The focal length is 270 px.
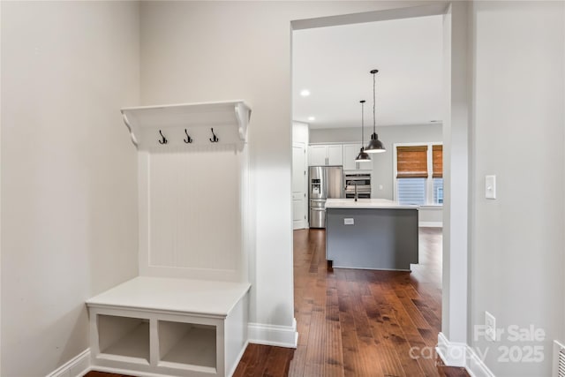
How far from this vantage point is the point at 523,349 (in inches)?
48.2

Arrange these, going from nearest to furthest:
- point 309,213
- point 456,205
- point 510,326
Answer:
point 510,326
point 456,205
point 309,213

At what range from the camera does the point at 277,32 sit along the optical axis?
1.94 meters

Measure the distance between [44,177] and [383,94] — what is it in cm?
485

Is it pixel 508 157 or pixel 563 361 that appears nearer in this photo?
pixel 563 361

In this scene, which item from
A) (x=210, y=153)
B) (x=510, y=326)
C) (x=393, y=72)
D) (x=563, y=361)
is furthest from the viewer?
(x=393, y=72)

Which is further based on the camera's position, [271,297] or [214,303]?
[271,297]

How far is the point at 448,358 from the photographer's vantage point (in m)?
1.74

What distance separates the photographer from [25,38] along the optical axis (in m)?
1.33

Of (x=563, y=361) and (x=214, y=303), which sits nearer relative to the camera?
(x=563, y=361)

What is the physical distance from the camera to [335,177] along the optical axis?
7312mm

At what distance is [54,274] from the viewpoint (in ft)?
4.82

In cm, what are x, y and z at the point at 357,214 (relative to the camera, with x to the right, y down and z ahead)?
(109, 37, 388)

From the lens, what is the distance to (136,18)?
2105mm

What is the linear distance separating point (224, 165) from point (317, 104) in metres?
3.91

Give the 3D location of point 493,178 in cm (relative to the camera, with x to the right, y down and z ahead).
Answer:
(114, -5, 143)

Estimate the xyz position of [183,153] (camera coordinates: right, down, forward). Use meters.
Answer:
(-0.77, -0.27, 2.05)

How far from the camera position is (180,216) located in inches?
81.3

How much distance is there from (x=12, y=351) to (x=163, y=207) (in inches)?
43.1

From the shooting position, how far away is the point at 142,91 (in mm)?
2139

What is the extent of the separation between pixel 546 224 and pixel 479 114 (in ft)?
2.50

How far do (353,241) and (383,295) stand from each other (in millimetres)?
1072

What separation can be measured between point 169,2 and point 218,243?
192 cm
